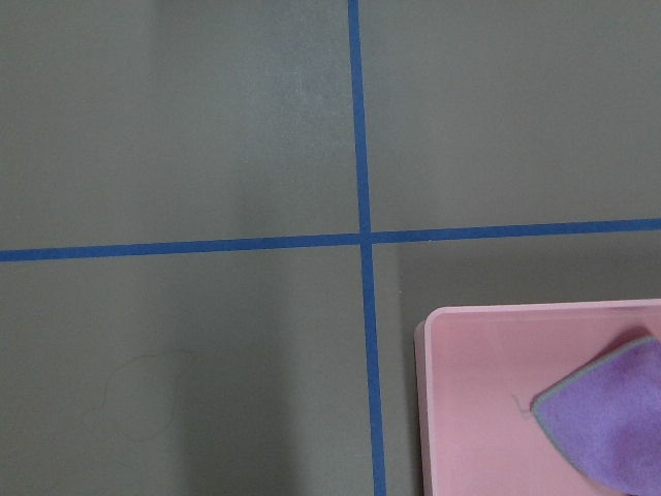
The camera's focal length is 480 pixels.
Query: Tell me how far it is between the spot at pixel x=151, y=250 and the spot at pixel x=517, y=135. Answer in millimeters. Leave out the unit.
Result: 350
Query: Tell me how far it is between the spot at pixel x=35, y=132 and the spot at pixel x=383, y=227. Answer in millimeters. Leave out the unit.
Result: 336
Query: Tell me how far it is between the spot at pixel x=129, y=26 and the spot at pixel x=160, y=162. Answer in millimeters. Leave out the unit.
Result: 143
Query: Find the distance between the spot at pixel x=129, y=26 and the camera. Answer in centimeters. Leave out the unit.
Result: 46
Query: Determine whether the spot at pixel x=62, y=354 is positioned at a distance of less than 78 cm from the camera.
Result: yes
